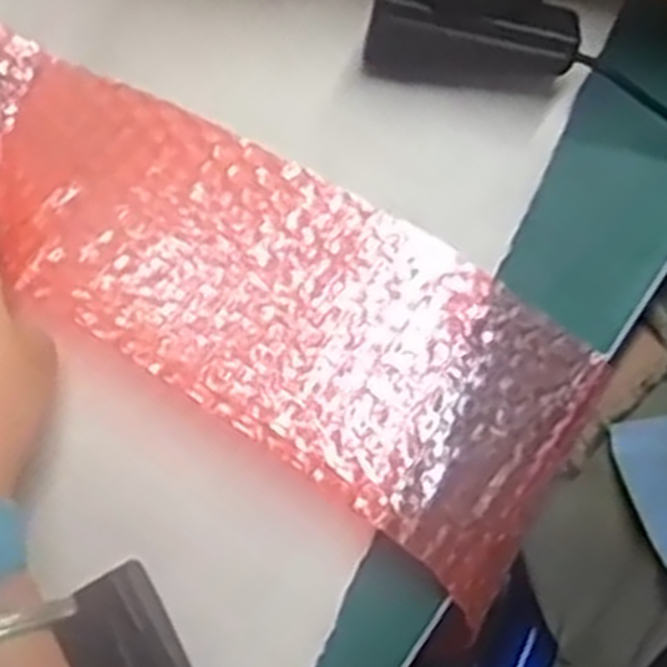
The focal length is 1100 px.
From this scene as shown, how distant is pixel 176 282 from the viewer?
365 mm

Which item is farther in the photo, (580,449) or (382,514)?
(580,449)

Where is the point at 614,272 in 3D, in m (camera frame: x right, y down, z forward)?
(0.099, -0.021, 0.399)

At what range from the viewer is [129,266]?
362mm

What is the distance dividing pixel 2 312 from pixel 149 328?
50mm

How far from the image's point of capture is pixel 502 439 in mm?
364

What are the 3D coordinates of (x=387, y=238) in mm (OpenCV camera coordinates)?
(18, -33, 383)

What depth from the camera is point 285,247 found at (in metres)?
0.379

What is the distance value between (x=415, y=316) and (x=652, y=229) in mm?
97

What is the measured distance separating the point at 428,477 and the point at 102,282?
4.83 inches

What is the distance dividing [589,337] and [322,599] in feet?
0.422

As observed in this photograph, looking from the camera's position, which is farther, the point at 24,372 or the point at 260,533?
the point at 260,533

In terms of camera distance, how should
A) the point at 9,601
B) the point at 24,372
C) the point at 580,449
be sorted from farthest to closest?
the point at 580,449
the point at 24,372
the point at 9,601

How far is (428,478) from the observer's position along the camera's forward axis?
0.351 meters

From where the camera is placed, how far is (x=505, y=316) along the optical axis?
380 millimetres

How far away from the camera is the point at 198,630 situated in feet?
1.149

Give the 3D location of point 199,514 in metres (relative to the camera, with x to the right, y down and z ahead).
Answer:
(-0.043, 0.059, 0.355)

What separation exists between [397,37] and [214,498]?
0.169 metres

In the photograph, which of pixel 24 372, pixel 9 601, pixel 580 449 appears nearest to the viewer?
pixel 9 601

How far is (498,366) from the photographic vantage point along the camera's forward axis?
14.69 inches

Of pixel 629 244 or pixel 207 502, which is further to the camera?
pixel 629 244

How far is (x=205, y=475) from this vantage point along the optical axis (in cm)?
35.6

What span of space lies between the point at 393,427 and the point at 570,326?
77 mm
